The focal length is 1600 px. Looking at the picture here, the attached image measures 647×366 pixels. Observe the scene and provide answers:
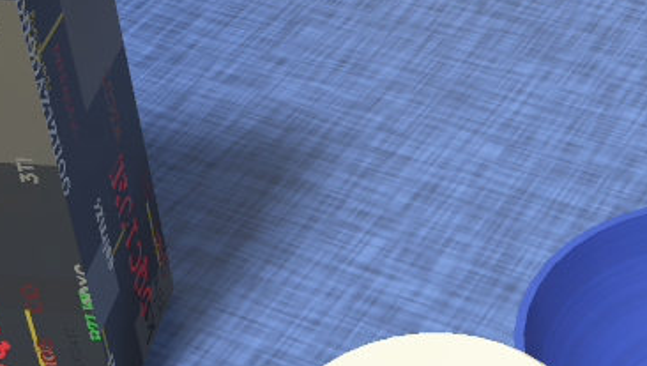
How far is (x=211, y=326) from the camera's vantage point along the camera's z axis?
54.7cm

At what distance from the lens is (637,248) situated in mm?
514

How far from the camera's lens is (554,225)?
570mm

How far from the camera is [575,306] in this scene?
0.504m

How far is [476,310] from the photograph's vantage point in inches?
21.28

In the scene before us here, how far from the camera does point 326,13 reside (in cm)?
69.1

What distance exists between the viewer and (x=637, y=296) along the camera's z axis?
0.514 metres
